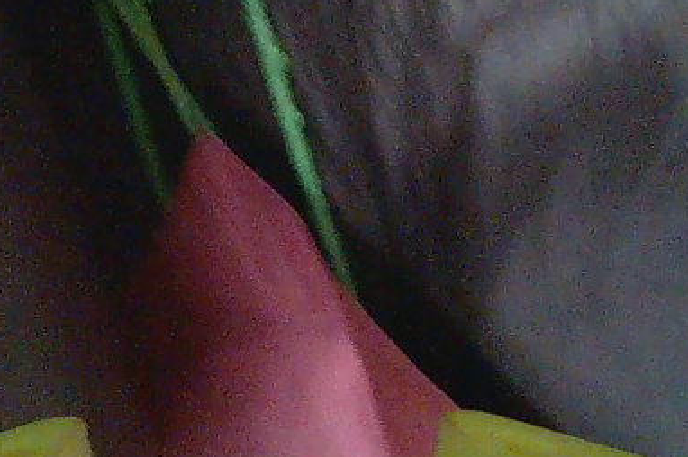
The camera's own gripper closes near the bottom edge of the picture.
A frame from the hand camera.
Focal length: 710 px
### Is the green stems at <258, 17> beyond where the jaws end up after a 6cm advance along their pointing direction? (yes/no)
Yes

### Based on the wrist camera, what up or down move of the end effector aligns it with the green stems at <258, 17>?
2.8cm up

